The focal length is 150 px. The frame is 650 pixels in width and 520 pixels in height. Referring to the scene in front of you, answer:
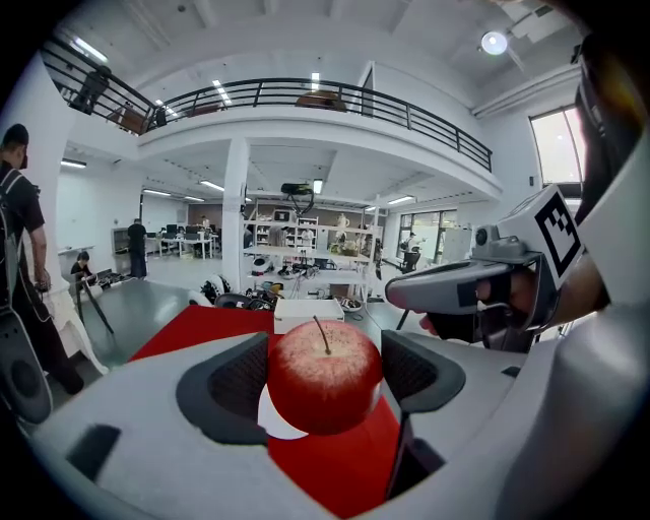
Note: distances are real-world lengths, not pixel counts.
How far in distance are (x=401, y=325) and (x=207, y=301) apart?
2110 millimetres

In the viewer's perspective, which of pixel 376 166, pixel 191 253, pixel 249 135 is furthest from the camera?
pixel 191 253

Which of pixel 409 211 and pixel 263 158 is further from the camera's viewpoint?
pixel 409 211

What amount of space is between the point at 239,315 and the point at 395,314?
7.364ft

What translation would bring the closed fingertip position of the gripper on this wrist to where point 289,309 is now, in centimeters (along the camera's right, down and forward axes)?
(-13.8, 13.7, 42.9)

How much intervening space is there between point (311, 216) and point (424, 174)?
4141 mm

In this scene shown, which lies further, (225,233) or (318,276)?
(318,276)

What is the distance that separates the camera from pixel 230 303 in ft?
5.58

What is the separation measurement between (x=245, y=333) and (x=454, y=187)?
5025mm

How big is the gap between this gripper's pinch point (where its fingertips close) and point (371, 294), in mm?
2904

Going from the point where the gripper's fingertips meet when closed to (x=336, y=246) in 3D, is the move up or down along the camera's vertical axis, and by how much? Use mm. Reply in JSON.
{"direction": "up", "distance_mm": 235}

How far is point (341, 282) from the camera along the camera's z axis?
91.68 inches

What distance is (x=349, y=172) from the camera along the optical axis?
3.42 metres

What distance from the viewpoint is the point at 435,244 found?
16.199ft

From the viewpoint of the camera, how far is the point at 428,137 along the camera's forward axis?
2.15 meters

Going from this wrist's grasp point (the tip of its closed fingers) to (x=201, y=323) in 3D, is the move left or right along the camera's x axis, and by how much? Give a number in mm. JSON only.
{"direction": "left", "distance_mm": 489}

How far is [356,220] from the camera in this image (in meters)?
6.07

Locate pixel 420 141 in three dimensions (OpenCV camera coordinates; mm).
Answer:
(1538, -1871, 1876)

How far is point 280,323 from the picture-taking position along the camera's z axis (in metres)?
0.49

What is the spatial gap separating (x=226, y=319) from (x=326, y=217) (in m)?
5.69

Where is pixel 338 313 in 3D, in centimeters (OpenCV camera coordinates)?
(4.9, 20.4, 54.0)

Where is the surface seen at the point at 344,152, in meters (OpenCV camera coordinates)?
(0.334, -1.809, 2.328)

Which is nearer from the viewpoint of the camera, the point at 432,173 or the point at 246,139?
the point at 246,139

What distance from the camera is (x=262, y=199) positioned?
268.6 cm

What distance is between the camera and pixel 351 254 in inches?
93.08

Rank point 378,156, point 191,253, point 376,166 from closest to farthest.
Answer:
point 378,156 < point 376,166 < point 191,253

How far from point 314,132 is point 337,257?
72.47 inches
